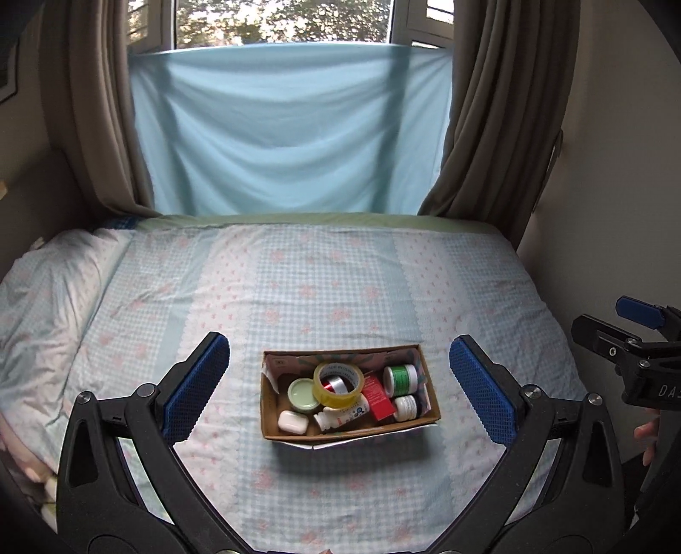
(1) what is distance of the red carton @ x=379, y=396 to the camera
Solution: 476 mm
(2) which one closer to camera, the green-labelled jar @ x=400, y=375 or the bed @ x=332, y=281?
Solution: The green-labelled jar
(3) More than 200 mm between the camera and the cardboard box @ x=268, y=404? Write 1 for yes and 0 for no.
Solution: 1
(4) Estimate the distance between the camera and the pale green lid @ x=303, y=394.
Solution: 465 mm
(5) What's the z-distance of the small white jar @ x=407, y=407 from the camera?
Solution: 449 mm
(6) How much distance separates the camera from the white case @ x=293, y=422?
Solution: 440 mm
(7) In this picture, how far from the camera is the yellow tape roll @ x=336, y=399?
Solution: 426 mm
